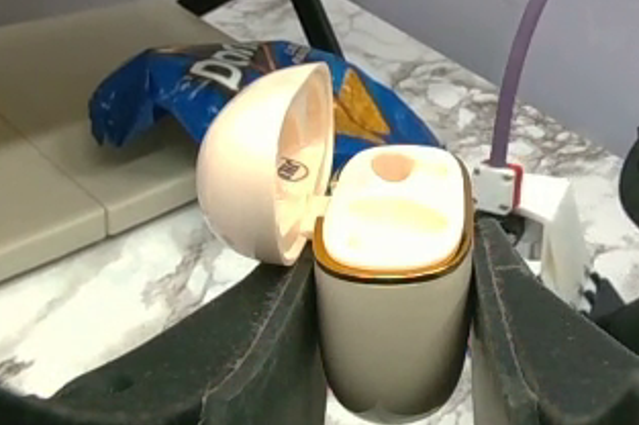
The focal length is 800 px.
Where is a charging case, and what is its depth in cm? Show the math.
Pixel: (386, 233)
Edges: (253, 85), (462, 364)
Size in pixels = √((462 - 253)² + (364 - 85)²) = 349 px
Physical size ≈ 5.1 cm
Distance from the camera = focal length × physical size / size in pixels = 800 × 5.1 / 349 = 11.7 cm
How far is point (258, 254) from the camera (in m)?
0.110
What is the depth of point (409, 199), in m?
0.122
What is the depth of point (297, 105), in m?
0.119
